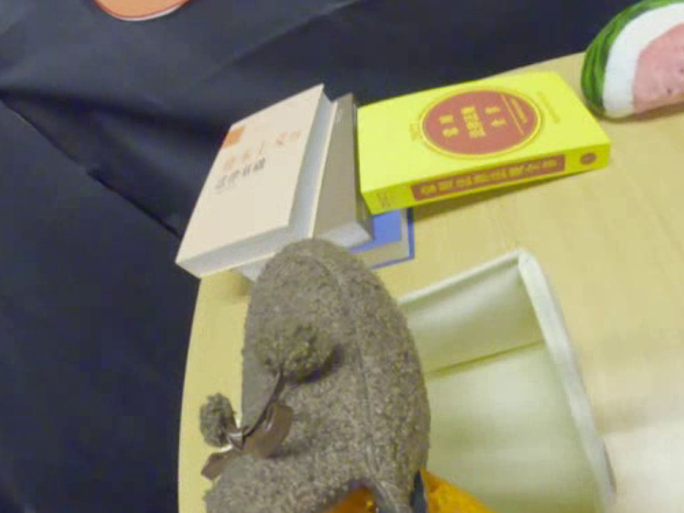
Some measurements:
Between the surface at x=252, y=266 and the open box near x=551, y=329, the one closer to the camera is the open box near x=551, y=329.
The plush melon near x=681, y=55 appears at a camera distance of 32.5cm.
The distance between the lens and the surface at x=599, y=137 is 38.1cm.
